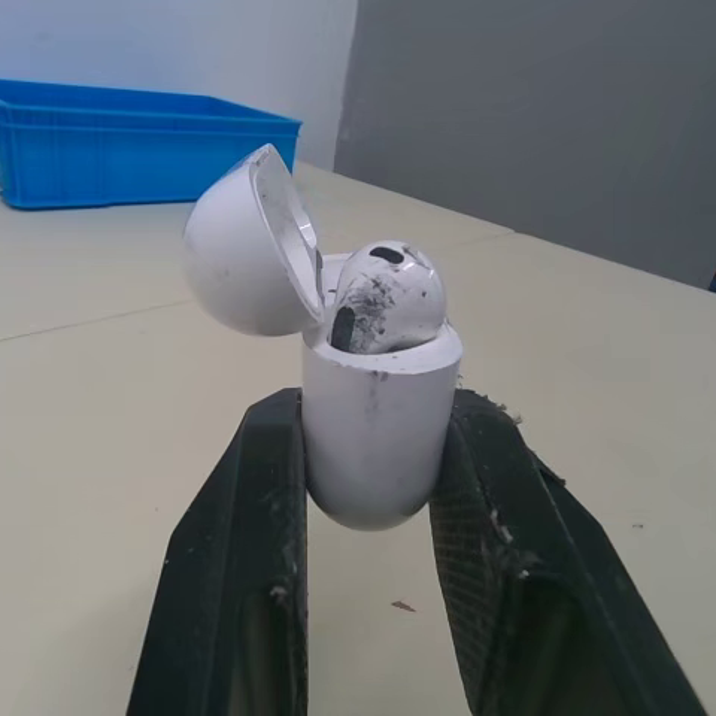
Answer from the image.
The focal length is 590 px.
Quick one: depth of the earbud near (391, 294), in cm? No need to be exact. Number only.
7

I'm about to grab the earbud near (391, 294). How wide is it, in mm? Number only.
14

